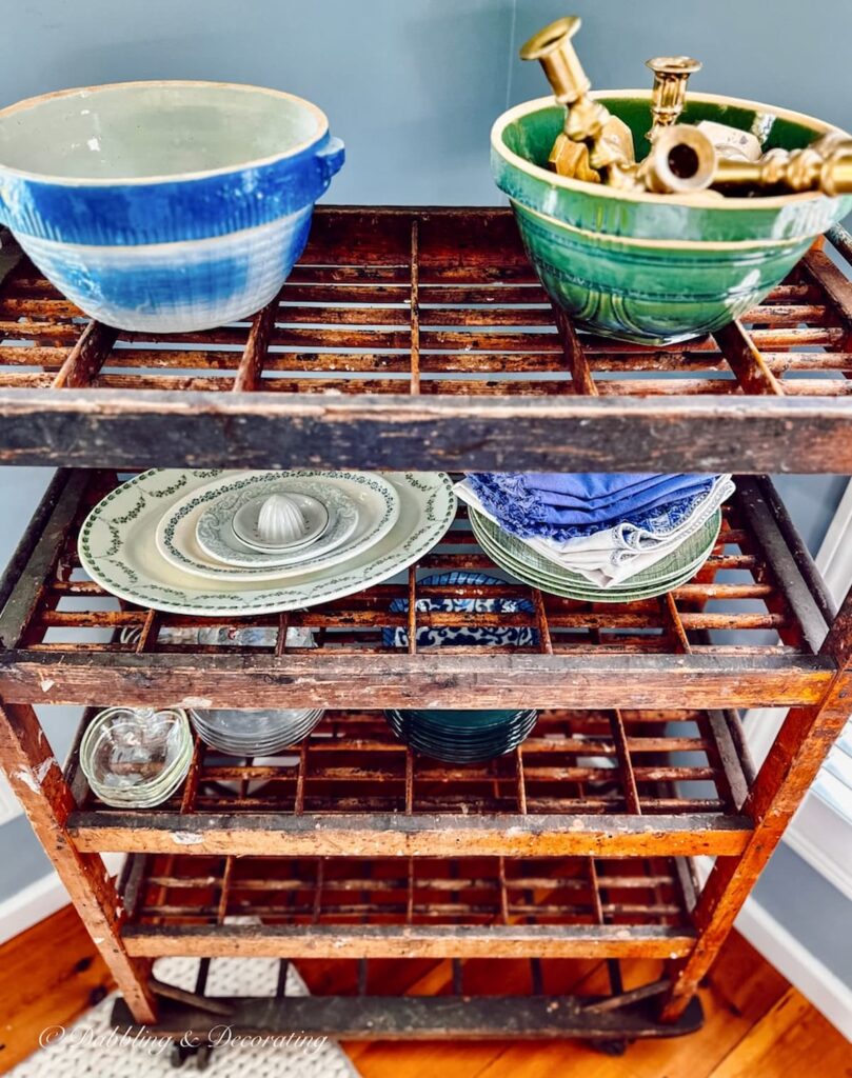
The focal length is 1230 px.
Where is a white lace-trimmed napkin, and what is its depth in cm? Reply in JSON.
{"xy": [613, 542], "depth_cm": 121.8}
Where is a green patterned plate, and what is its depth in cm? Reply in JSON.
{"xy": [178, 592], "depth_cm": 121.5}
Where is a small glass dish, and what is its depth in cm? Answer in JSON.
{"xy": [136, 755], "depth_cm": 141.0}
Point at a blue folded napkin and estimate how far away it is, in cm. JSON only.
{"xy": [585, 522], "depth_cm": 124.8}
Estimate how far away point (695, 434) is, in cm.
95.7
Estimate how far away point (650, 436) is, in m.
0.96
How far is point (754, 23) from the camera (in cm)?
121.7
